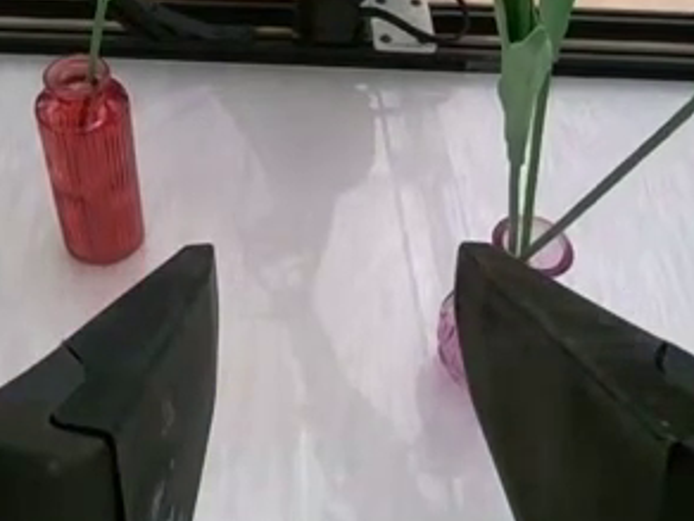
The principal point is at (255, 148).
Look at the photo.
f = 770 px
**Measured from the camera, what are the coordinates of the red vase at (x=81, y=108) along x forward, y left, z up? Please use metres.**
(0.412, 0.097, 0.022)

